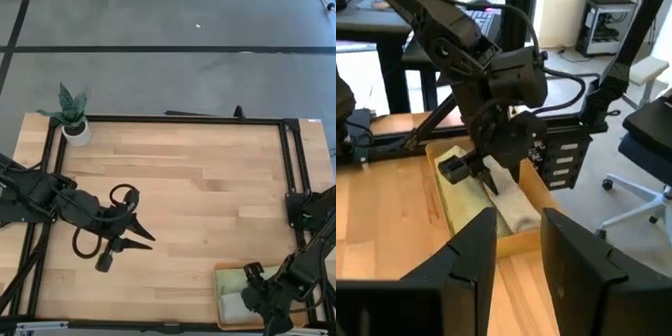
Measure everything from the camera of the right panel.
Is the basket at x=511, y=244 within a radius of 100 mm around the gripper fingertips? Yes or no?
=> No
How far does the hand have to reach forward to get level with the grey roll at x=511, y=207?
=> 34.5 cm
